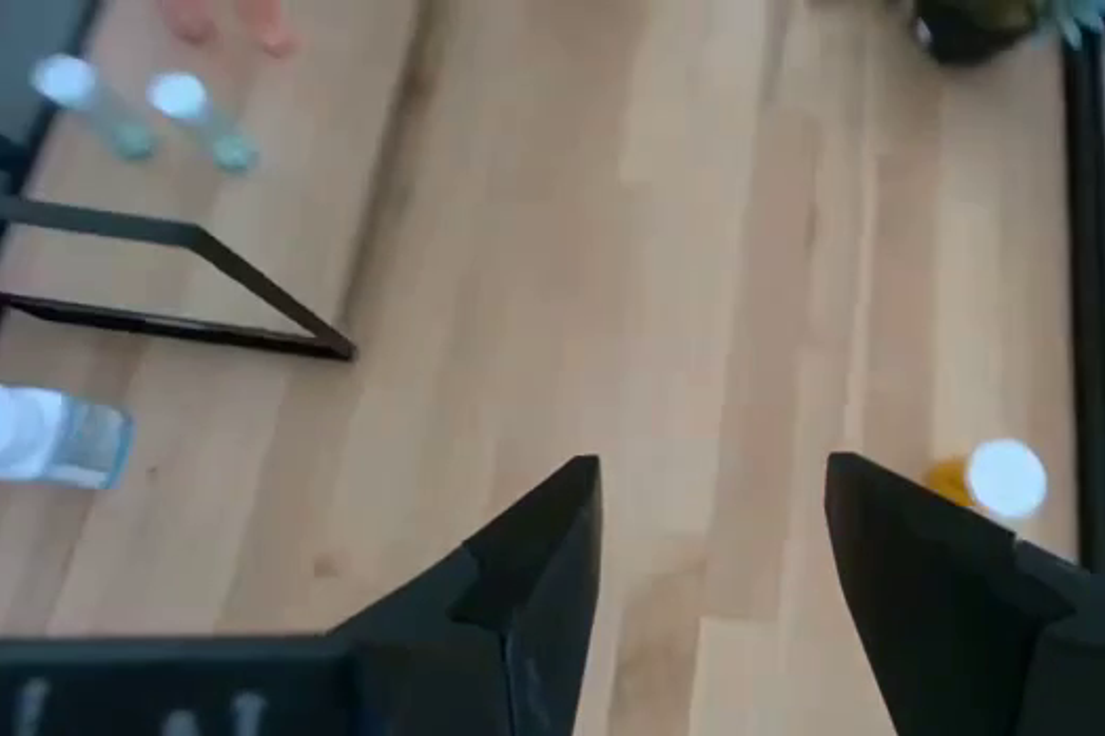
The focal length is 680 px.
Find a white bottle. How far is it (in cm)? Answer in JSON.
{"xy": [53, 439], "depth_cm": 35.9}
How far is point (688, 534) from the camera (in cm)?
42.9
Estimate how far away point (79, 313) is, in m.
0.411
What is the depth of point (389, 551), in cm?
41.4
